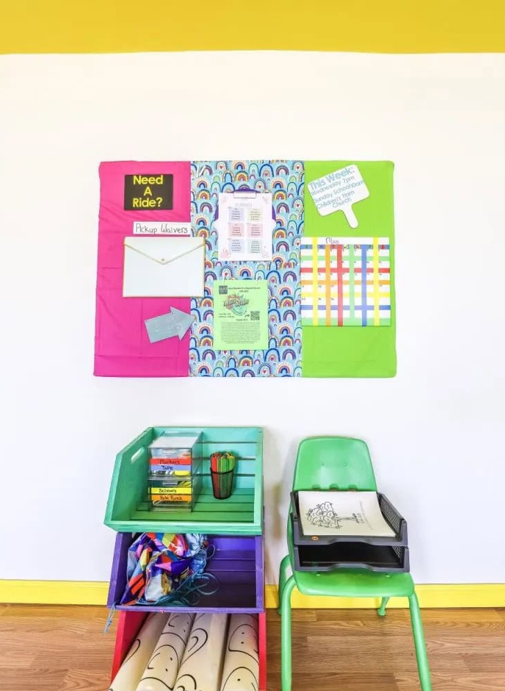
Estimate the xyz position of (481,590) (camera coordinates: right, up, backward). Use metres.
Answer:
(0.99, -1.06, -1.64)

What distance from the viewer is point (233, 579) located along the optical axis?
1.39m

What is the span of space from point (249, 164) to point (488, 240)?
3.56 ft

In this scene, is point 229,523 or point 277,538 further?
point 277,538

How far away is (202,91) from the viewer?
1644mm

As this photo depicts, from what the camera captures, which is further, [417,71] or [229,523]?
[417,71]

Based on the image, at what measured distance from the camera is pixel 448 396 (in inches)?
64.4

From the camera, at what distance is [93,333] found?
1652 mm

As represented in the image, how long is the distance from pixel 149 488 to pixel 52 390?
0.66 meters

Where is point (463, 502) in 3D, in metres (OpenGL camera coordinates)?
(0.91, -0.68, -1.65)

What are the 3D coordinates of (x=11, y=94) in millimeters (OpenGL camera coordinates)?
(-1062, 1107, -1664)

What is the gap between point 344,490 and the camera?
5.00 ft

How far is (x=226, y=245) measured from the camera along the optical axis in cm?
161

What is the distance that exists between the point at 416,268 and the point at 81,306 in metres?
1.47

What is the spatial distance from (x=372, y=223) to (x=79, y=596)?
6.75 ft

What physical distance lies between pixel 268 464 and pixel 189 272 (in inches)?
35.1

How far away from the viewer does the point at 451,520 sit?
1.64 m

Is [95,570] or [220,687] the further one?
[95,570]

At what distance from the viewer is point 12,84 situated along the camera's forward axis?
5.46 feet

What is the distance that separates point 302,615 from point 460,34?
251 centimetres

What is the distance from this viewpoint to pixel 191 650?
1260mm
